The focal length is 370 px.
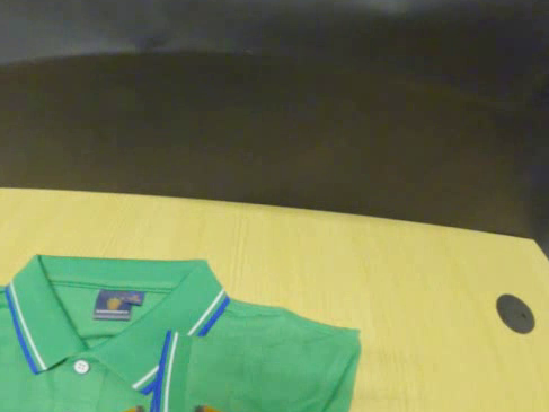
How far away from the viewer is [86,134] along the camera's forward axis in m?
0.307

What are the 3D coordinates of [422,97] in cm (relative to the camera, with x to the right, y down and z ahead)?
(13.3, -10.7, 28.3)

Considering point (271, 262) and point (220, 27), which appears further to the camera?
point (271, 262)

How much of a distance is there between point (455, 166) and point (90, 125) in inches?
14.09

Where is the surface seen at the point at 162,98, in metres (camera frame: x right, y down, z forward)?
(-0.088, -0.106, 0.285)

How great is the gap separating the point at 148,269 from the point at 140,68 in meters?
0.188

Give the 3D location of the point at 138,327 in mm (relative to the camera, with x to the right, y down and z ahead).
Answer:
(-89, 92, 215)

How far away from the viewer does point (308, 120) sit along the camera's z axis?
0.305 meters

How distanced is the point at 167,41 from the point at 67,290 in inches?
9.29

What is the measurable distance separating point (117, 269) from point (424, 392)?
0.263 m

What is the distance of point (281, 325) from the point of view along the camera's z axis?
0.247 metres

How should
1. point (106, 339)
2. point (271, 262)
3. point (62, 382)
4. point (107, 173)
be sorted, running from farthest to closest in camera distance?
1. point (107, 173)
2. point (271, 262)
3. point (106, 339)
4. point (62, 382)

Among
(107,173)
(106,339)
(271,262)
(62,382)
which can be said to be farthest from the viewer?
(107,173)

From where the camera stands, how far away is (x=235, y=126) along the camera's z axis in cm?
31.0

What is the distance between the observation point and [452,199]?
1.209 ft

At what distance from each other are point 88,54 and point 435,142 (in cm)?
31.6

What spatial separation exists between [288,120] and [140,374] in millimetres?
250

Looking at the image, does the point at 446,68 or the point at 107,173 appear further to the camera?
the point at 107,173

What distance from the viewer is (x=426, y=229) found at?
1.319 ft

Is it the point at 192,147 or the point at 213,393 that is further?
the point at 192,147

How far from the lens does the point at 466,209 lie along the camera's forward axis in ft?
1.245

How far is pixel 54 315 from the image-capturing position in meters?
0.204

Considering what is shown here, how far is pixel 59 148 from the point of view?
31.5 centimetres
